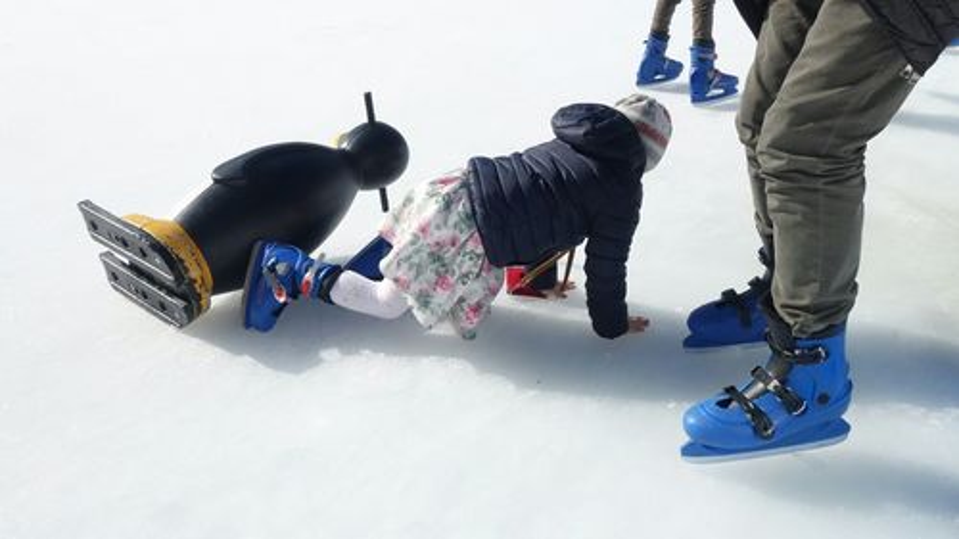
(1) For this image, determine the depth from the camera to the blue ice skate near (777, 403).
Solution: Somewhere near 247.9 centimeters.
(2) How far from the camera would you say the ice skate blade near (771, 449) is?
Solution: About 250.6 centimeters.
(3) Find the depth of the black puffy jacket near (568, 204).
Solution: Roughly 277.7 centimeters from the viewpoint.
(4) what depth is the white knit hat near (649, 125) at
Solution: The white knit hat near (649, 125) sits about 285.1 centimeters away.
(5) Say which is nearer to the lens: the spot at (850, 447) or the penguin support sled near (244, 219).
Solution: I'd say the spot at (850, 447).
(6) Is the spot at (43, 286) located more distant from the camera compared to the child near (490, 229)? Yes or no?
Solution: yes
